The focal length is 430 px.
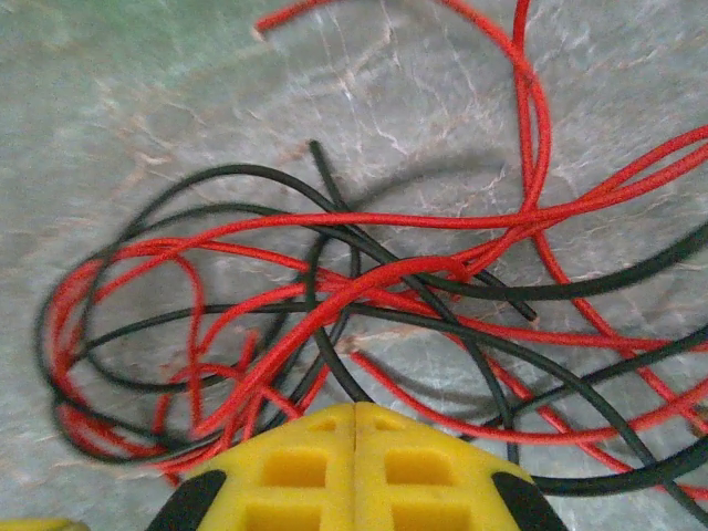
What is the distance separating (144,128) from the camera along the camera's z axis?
0.553 ft

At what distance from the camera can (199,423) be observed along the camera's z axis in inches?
6.31

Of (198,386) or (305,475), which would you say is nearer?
(305,475)

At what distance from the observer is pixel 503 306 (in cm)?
13.3

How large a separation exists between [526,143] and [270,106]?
0.087 meters

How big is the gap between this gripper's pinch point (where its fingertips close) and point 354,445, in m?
0.023

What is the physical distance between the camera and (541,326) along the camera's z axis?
0.426 ft

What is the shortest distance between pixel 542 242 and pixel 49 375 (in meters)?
0.186

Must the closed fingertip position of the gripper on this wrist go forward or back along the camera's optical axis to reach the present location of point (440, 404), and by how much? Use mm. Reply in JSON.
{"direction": "forward", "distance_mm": 47}

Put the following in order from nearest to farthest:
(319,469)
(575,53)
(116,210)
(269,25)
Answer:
(319,469) < (575,53) < (269,25) < (116,210)

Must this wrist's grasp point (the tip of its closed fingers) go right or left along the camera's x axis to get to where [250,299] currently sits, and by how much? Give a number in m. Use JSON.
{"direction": "left", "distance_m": 0.036}

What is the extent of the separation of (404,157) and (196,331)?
9.9cm

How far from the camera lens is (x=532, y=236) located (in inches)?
5.04

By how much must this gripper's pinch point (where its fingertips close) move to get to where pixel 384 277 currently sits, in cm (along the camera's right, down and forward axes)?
(0.6, -3.2, 1.1)

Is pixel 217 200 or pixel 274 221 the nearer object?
pixel 274 221

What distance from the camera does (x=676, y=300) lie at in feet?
0.391

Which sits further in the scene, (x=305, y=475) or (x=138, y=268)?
(x=138, y=268)

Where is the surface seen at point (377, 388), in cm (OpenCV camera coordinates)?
(0.7, 4.3, 14.6)

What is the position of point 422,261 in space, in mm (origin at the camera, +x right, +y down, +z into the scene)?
(16, 0, 108)

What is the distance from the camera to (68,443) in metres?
0.166

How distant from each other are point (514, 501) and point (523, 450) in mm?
87

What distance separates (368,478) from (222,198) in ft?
0.405

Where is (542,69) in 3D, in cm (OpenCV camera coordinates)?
(5.4, -5.7, 12.6)

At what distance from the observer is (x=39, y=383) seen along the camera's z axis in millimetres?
192

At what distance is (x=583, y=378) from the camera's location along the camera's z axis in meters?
0.123

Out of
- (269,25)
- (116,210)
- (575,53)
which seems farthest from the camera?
(116,210)
